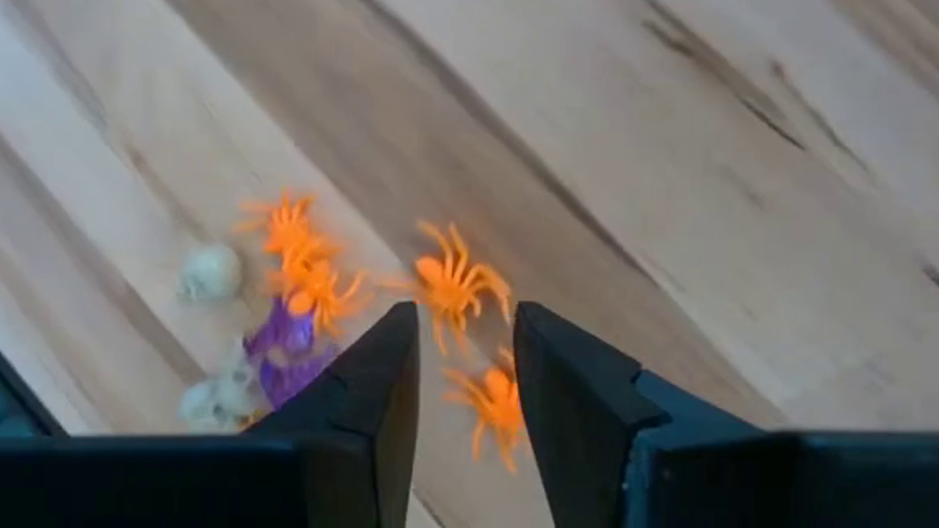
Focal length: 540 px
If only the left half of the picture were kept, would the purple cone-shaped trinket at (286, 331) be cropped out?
no

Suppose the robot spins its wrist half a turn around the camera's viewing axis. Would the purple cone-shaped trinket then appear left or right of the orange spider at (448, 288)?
right

